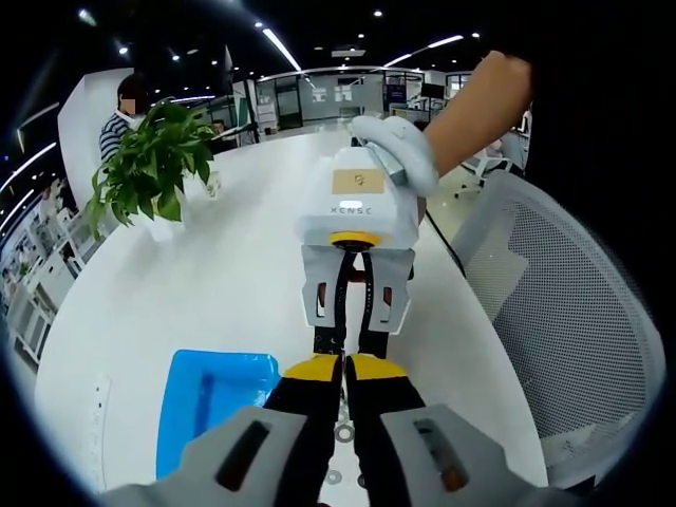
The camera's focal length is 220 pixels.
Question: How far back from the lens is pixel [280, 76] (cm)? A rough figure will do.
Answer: 438 cm

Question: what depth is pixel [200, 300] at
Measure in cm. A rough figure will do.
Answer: 30 cm

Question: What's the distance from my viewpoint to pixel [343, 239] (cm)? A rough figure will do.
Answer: 11 cm

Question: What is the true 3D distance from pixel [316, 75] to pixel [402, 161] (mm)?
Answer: 6486 mm

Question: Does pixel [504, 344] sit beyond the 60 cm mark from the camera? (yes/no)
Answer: no

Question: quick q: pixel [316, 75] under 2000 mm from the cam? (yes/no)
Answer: no

